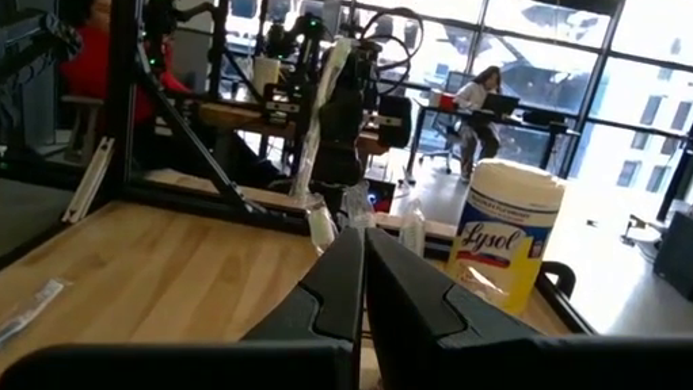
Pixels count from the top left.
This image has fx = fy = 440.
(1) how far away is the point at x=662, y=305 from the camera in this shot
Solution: Close to 2.64 m.
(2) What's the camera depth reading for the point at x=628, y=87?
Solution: Its depth is about 4.33 m.
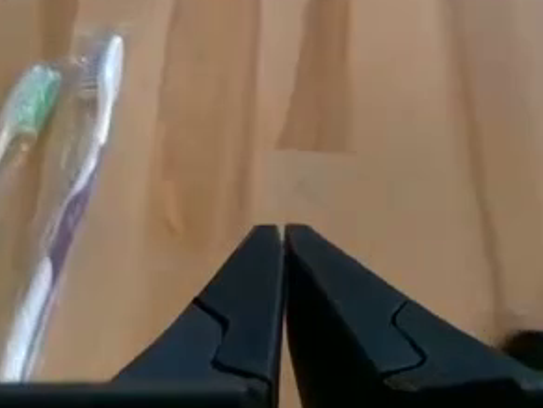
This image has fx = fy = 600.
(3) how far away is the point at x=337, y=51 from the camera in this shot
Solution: Close to 0.28 m.
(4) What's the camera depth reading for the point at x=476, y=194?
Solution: Its depth is about 0.27 m.
